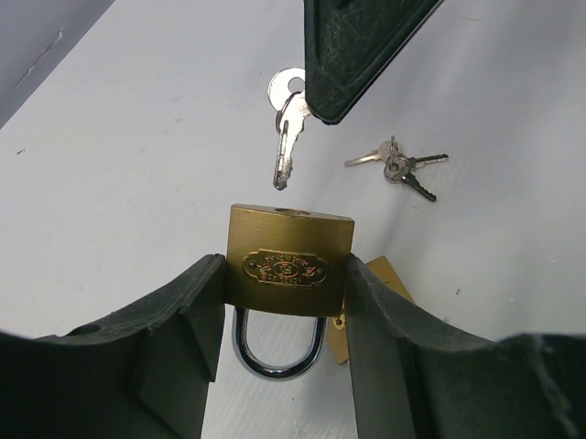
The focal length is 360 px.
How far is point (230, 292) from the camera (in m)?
0.14
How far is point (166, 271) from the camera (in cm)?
28.4
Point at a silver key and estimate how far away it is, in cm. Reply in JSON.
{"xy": [387, 148], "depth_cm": 27.1}
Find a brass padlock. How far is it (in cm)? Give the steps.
Location: (287, 255)
Opposite edges: (227, 255), (345, 268)
Span in pixels = √((345 − 227)² + (268 − 255)²) = 119 px
Actual span ≈ 4.5 cm
Distance = focal length × actual span / span in pixels = 360 × 4.5 / 119 = 13.6 cm
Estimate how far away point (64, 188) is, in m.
0.36
